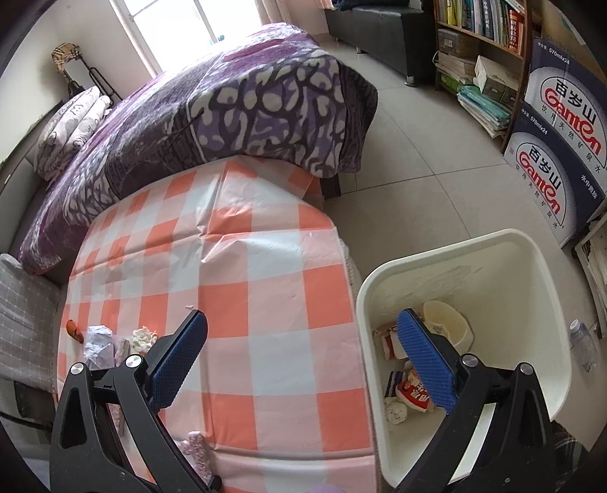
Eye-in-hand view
The camera's distance to the point at (296, 154) comes out to 16 inches.
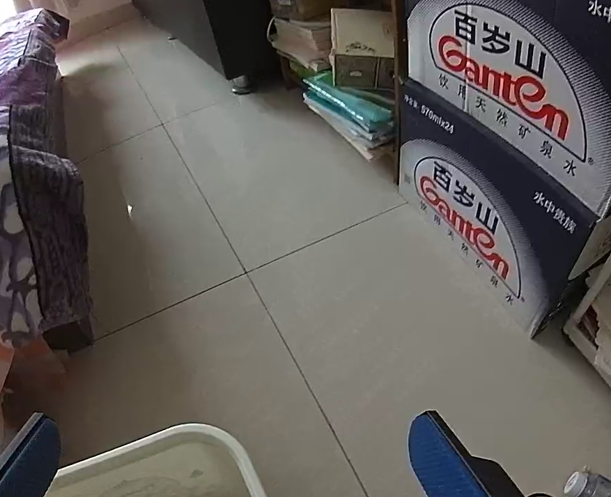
The camera's distance to the point at (377, 215) comes out to 30 inches.
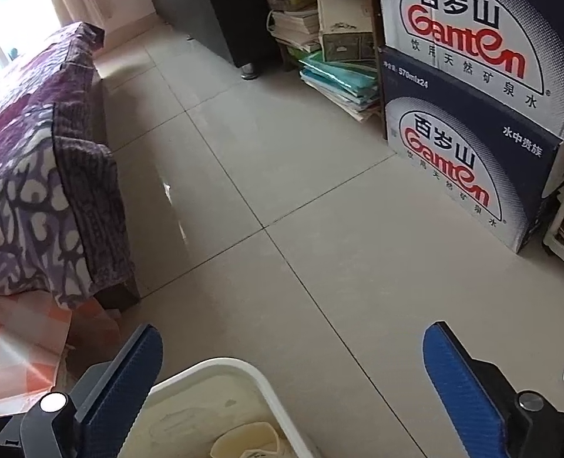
The camera's distance to the point at (384, 106) comes out to 27 inches.
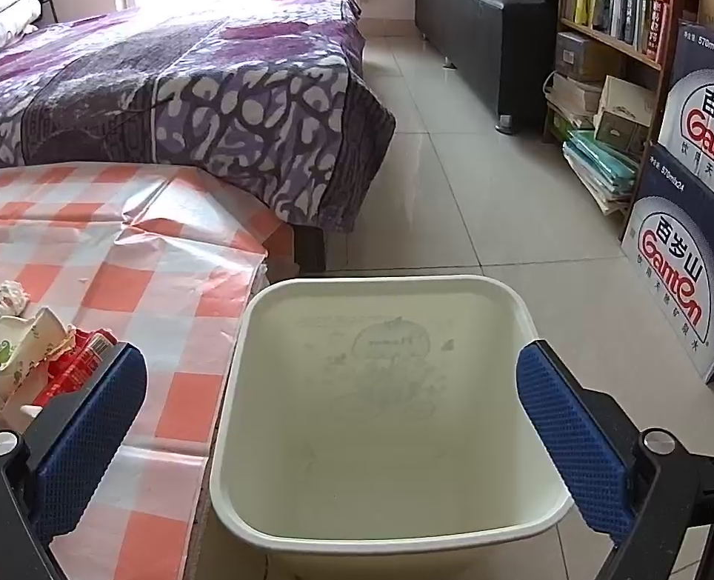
The camera's distance to the point at (678, 57) comes out to 22 inches.
